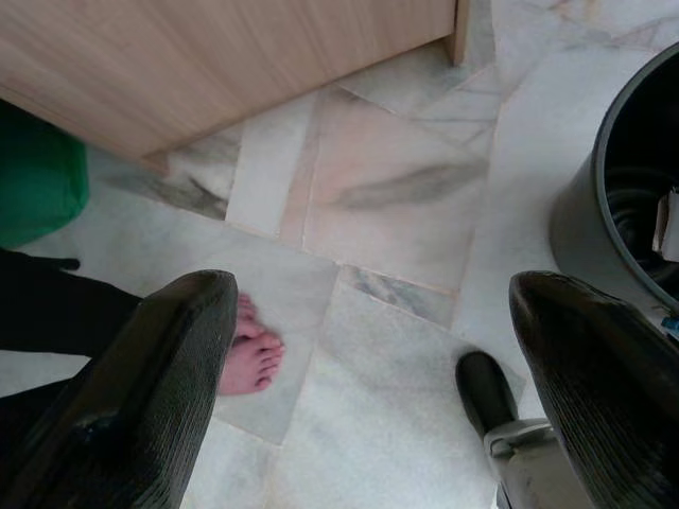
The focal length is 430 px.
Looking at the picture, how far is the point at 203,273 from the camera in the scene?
0.314ft

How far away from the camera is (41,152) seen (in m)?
0.811

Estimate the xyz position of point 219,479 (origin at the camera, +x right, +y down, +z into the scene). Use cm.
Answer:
(-20.3, 37.1, 69.7)

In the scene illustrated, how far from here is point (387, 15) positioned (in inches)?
22.63

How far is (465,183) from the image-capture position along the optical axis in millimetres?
695

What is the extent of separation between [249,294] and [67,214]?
1.411 feet

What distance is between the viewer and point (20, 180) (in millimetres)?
782

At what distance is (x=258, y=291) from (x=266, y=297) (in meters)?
0.019

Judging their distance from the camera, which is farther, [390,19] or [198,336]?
[390,19]

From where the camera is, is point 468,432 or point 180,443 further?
point 468,432

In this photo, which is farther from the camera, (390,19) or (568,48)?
(568,48)

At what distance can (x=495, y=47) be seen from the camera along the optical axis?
720 mm

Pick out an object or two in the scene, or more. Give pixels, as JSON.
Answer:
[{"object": "dark trouser leg", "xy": [54, 317]}]

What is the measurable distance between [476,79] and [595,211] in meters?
0.408

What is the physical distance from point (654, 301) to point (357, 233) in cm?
43.0

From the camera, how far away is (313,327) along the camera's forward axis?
27.73 inches

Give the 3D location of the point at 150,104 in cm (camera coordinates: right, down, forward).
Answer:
(-28.1, -21.7, 62.1)

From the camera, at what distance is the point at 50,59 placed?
0.492m
